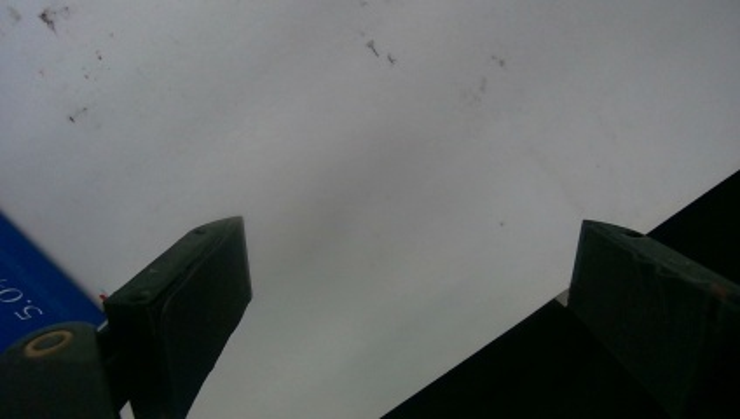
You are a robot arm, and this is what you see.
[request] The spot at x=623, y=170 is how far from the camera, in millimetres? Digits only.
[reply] 196
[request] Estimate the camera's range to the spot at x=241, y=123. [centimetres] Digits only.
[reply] 18.1
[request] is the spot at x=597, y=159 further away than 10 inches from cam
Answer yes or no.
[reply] No
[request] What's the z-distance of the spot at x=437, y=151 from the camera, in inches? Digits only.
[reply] 7.4
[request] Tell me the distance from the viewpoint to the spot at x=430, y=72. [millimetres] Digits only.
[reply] 181
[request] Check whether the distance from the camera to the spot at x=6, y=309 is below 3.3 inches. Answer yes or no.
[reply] No
